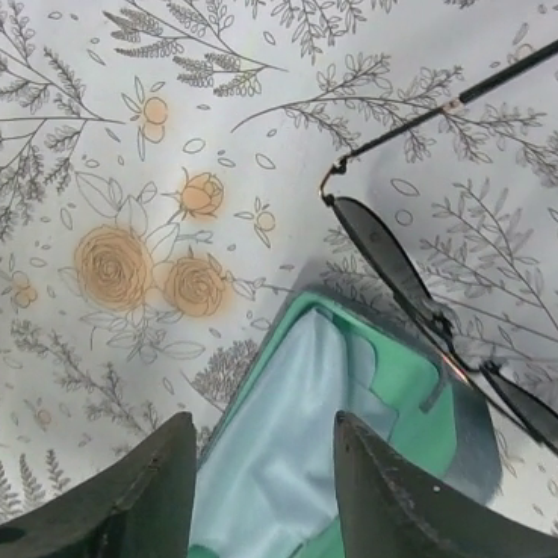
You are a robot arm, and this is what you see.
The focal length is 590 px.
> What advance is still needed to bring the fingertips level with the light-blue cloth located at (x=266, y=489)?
4.5 cm
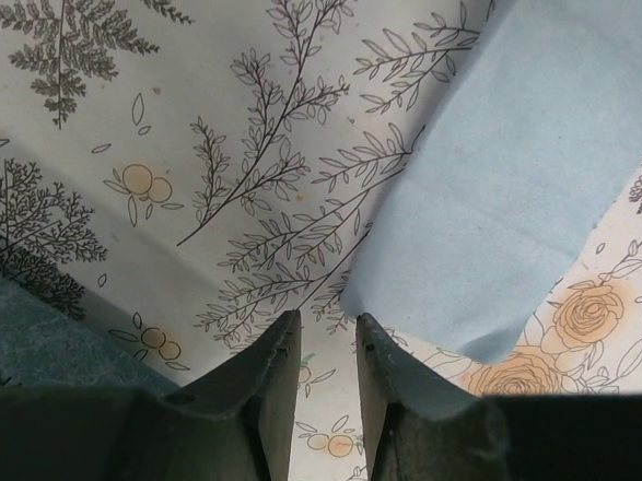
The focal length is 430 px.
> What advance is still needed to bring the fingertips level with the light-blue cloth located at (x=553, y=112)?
4.3 cm
